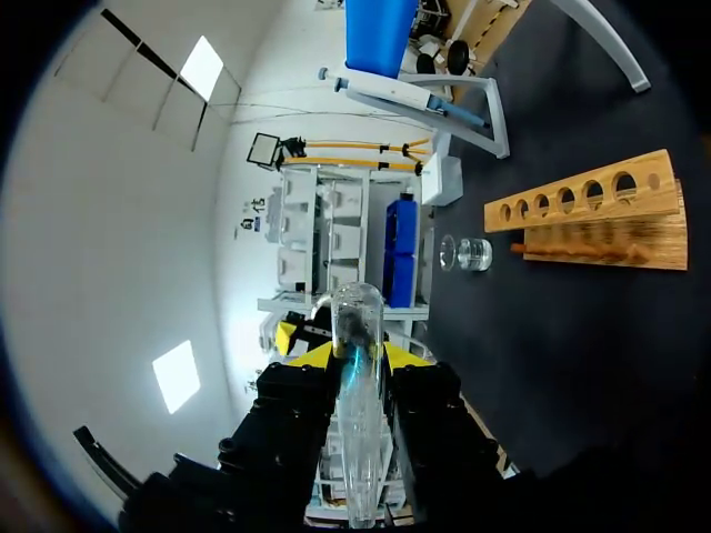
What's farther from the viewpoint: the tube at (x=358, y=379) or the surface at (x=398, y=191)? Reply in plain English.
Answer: In terms of distance to the camera, between the tube at (x=358, y=379) and the surface at (x=398, y=191) the larger belongs to the surface at (x=398, y=191).
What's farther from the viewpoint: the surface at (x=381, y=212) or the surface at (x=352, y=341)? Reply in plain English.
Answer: In terms of distance to the camera, between the surface at (x=381, y=212) and the surface at (x=352, y=341) the larger belongs to the surface at (x=381, y=212).
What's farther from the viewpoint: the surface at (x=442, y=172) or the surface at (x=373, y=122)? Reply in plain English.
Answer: In terms of distance to the camera, between the surface at (x=442, y=172) and the surface at (x=373, y=122) the larger belongs to the surface at (x=373, y=122).
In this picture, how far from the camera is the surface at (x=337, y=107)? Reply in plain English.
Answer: In this image, the depth of the surface at (x=337, y=107) is roughly 7.4 feet.
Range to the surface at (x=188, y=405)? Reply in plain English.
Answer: The camera sees the surface at (x=188, y=405) at a depth of 5.2 feet.
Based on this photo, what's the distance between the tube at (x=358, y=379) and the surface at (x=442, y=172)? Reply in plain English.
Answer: The tube at (x=358, y=379) and the surface at (x=442, y=172) are 1.6 feet apart.
